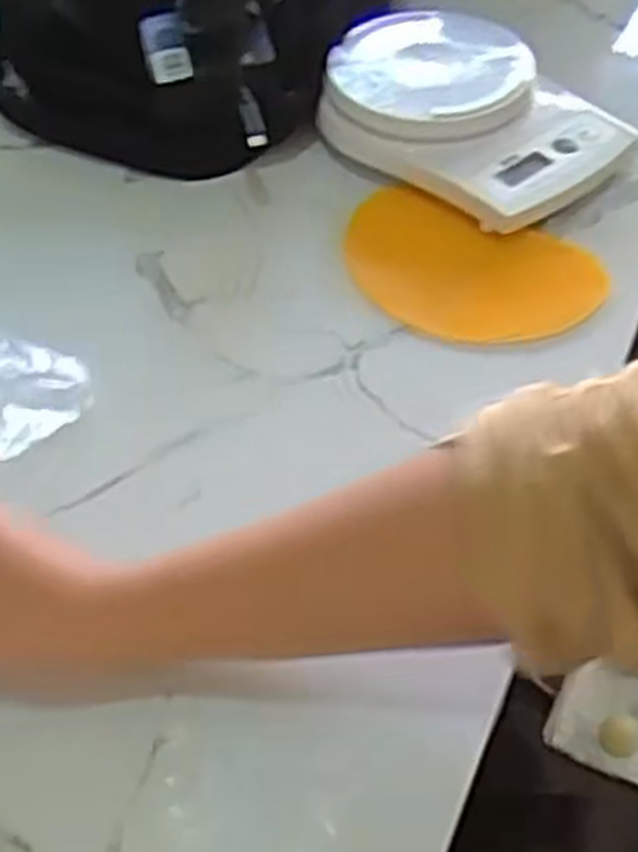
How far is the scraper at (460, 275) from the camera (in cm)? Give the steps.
Edges: (346, 227), (600, 309)
Physical size ≈ 15.3 cm
Apparent size = √((600 - 346)² + (309 - 227)²) = 267 px
Focal length ≈ 1030 px
Depth = focal length · physical size / apparent size = 1030 · 15.3 / 267 = 59.0 cm
